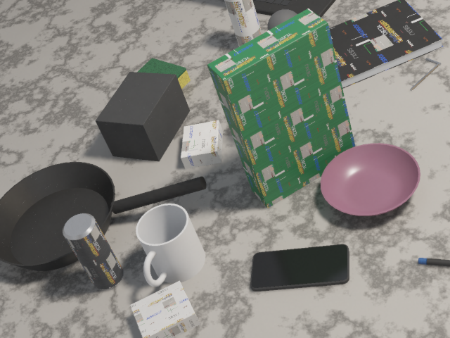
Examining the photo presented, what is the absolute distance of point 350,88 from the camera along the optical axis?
1.531 m

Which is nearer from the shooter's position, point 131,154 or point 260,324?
point 260,324

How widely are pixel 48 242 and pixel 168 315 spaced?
323mm

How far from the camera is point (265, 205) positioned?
137.5cm

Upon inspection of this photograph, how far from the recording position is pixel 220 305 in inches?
49.46

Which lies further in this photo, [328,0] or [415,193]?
[328,0]

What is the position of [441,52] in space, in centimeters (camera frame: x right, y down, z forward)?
(40.0, -21.4, 153.4)

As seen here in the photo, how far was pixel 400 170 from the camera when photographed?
52.69 inches

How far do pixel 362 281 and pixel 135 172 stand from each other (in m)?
0.503

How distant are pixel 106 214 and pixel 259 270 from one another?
330mm

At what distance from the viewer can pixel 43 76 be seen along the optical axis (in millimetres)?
1838

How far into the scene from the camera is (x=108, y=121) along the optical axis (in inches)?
59.10

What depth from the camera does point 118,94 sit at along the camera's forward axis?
155.3 centimetres

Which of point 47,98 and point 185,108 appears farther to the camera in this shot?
point 47,98

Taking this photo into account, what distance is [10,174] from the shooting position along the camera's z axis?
1.620 metres

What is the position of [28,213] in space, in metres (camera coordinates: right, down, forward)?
(-0.359, 0.081, 1.519)

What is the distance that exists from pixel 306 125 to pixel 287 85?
0.304 ft
